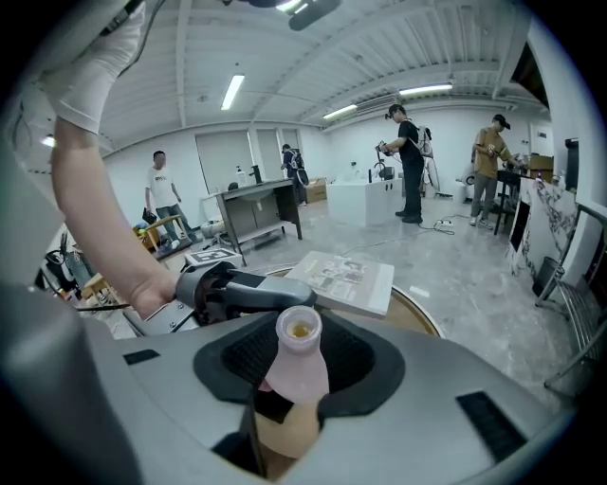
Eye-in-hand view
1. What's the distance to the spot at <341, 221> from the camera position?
2239 mm
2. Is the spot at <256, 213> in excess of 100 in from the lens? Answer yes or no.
no
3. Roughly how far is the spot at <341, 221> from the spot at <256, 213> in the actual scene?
1316 mm
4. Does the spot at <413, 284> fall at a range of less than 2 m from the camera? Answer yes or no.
yes
